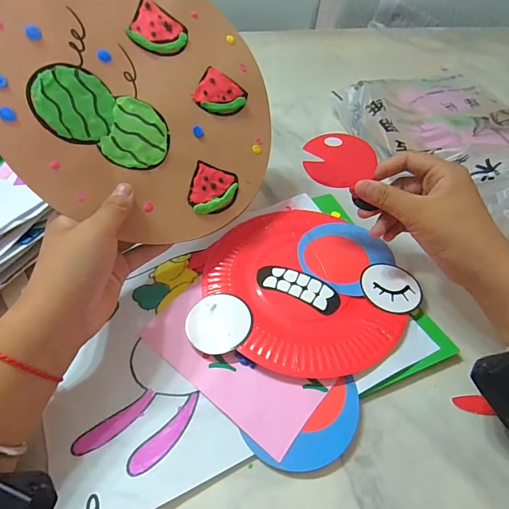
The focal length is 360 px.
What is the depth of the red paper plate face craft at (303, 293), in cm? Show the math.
Edges: (194, 307), (419, 305)
Physical span ≈ 20.3 cm
Span in pixels = √((419 - 194)² + (307 - 305)²) = 225 px
Depth = focal length × physical span / span in pixels = 360 × 20.3 / 225 = 32.5 cm
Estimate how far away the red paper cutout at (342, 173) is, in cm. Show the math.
Edges: (304, 145), (375, 211)
Physical span ≈ 8.6 cm
Span in pixels = √((375 - 304)² + (211 - 145)²) = 97 px
Depth = focal length × physical span / span in pixels = 360 × 8.6 / 97 = 31.9 cm
